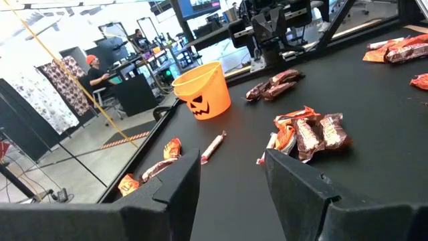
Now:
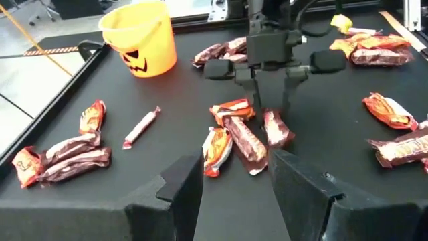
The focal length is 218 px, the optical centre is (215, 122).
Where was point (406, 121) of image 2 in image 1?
out of view
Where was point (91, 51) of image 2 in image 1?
[162, 113]
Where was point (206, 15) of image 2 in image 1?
[248, 69]
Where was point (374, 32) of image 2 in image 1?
[403, 38]
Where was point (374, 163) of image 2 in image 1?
out of view
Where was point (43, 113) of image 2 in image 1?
[134, 155]
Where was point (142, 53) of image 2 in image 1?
[204, 97]
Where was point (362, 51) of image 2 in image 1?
[395, 51]
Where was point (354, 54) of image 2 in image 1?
[388, 55]
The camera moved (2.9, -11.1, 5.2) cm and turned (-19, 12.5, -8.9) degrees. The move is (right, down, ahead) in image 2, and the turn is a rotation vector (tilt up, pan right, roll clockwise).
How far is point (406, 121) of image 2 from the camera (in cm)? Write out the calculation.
Same point in image 1: out of view, so can't triangulate
Depth ≈ 27.6 cm
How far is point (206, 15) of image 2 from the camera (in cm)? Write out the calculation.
Same point in image 1: (248, 69)
Lens distortion: small
Without the rotation = (248, 69) rotated by (19, -12.5, 8.9) degrees = (216, -13)
Disparity in y = -13 − 15 = -28 px
Pixels from centre = -13 − 122 = -135 px
Depth = (focal length × move down − pixels from centre × move ahead) / disparity = (218 × (-11.1) − (-135) × 5.2) / (-28) = (-2419.8 − (-702)) / (-28) = -1717.8 / (-28) = 61.4 cm
